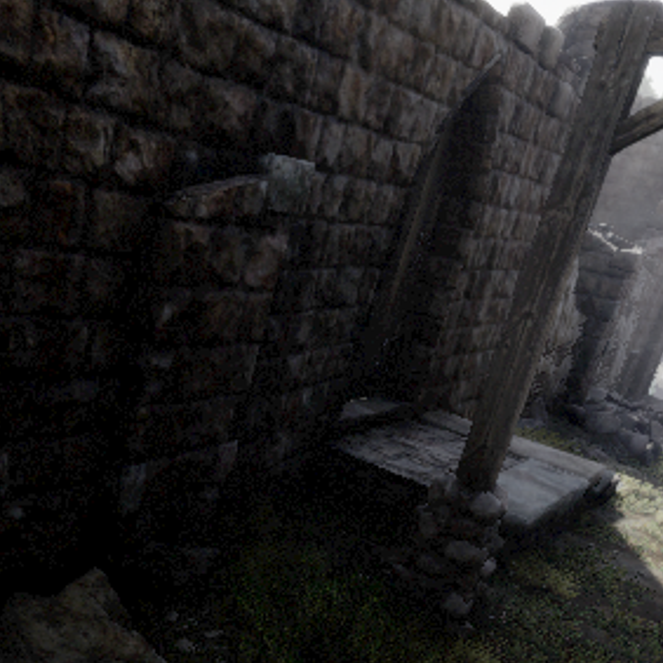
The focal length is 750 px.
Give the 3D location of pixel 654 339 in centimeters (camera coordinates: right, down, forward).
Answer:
(992, 55, 2633)

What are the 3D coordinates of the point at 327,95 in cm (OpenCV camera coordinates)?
(-9, -184, 656)

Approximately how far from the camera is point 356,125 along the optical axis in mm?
7124

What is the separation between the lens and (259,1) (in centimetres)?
550

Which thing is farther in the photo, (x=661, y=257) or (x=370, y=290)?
(x=661, y=257)

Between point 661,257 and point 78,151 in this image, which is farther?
point 661,257

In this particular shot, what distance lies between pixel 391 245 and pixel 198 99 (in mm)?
3672

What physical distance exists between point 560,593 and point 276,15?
5.87 m

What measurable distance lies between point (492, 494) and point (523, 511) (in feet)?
5.72

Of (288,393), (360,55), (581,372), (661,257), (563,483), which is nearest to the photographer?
(360,55)

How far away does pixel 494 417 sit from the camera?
6338 mm

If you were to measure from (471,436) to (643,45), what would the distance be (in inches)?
114

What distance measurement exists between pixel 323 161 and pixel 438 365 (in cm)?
492

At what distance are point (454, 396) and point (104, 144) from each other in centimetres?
832

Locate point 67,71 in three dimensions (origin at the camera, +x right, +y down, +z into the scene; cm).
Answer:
(-149, -142, 426)

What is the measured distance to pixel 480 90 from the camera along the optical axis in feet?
30.7

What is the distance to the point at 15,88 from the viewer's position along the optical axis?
3.99 metres

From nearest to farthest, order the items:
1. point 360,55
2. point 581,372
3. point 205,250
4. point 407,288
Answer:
point 205,250 < point 360,55 < point 407,288 < point 581,372

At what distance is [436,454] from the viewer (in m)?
9.39

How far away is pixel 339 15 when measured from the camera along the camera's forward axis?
6.36 metres

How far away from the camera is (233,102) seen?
5.54 m

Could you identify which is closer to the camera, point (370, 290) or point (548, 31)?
point (370, 290)

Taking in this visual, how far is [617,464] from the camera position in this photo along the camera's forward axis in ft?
49.2
